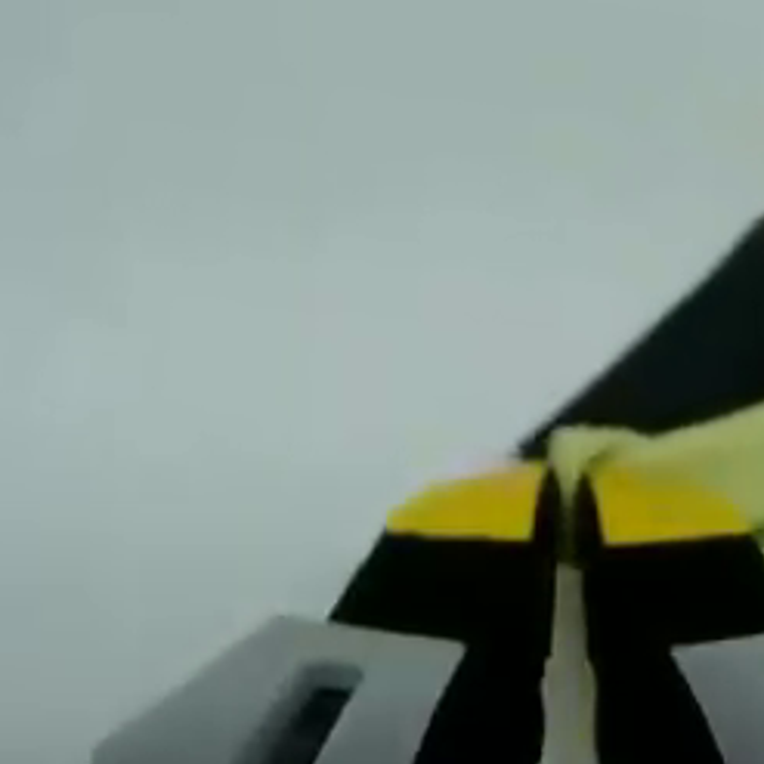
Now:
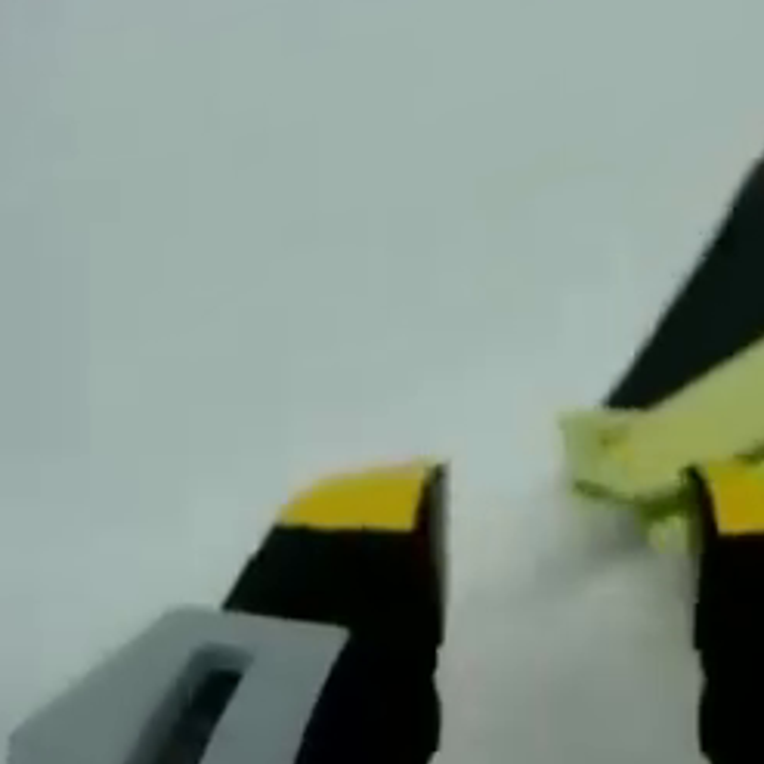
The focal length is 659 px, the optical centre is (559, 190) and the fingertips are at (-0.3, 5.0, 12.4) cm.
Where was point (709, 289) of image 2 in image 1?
[692, 325]
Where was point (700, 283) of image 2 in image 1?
[685, 313]
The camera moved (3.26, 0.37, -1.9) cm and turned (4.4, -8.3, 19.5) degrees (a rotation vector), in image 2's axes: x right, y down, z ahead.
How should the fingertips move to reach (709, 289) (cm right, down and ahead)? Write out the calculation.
Match in image 1: (692, 325)
Lens distortion: small
Corrected for the turn = (692, 325) rotated by (-4.4, 8.3, -19.5) degrees = (846, 313)
Disparity in x = 846 - 709 = 137 px
Pixels from centre = 846 - 559 = 287 px
Depth = (focal length * move right - pixels from centre * move ahead) / disparity = (659 * 3.26 - 287 * (-1.9)) / 137 = (2148.34 - (-545.3)) / 137 = 2693.64 / 137 = 19.7 cm
Right of the camera = (x - centre x) * depth / focal length = (709 - 559) * 19.7 / 659 = 4.5 cm
Down from the camera = (y - centre y) * depth / focal length = (289 - 190) * 19.7 / 659 = 3.0 cm
From the fingertips = (right, down, depth) - fingertips = (4.5, 3.0, 19.7) - (-0.3, 5.0, 12.4) = (4.8, -2.0, 7.3) cm
Between the fingers? no
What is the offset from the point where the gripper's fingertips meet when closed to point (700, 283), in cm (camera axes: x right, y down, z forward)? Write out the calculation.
Match in image 1: (685, 313)
Lens distortion: small
Corrected for the turn = (685, 313) rotated by (-4.4, 8.3, -19.5) degrees = (834, 303)
Disparity in x = 834 - 700 = 134 px
Pixels from centre = 834 - 559 = 275 px
Depth = (focal length * move right - pixels from centre * move ahead) / disparity = (659 * 3.26 - 275 * (-1.9)) / 134 = (2148.34 - (-522.5)) / 134 = 2670.84 / 134 = 19.9 cm
Right of the camera = (x - centre x) * depth / focal length = (700 - 559) * 19.9 / 659 = 4.3 cm
Down from the camera = (y - centre y) * depth / focal length = (283 - 190) * 19.9 / 659 = 2.8 cm
From the fingertips = (right, down, depth) - fingertips = (4.3, 2.8, 19.9) - (-0.3, 5.0, 12.4) = (4.6, -2.2, 7.5) cm
Between the fingers? no
